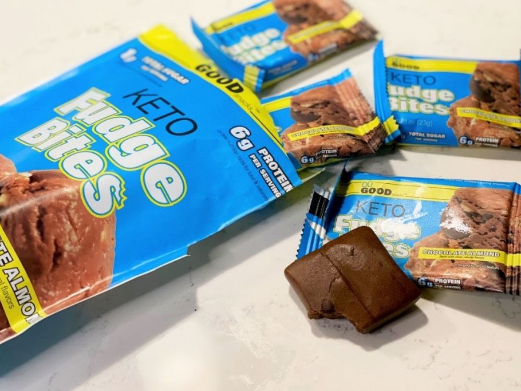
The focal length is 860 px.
What would the chocolate fudge square at [352, 282] measure tip to tip?
A) 5.3 cm
B) 3.3 cm
A) 5.3 cm
What does the chocolate fudge square at [352, 282] measure across?
A) 3.5 cm
B) 6.9 cm
C) 13.7 cm
A) 3.5 cm
Can you tell how far the wrapped snack bar packet at [328, 122] is from the camera?
A) 37.5 cm
B) 21.9 cm
A) 37.5 cm
How much distance separates the camera from the chocolate fudge square at [352, 282]?
A) 32.9 cm
B) 20.0 cm
C) 54.3 cm
D) 12.1 cm
A) 32.9 cm
